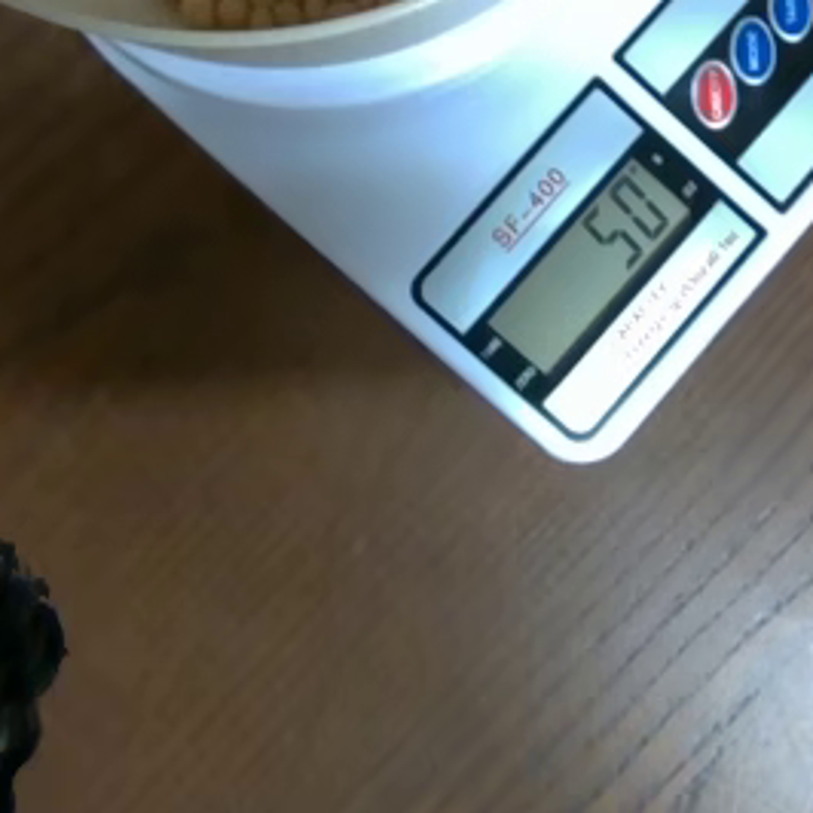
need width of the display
0.020 m
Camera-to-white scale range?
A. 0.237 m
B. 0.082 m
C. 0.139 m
A.
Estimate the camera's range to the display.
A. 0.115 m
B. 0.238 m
B.
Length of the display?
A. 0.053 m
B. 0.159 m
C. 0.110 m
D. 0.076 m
A.
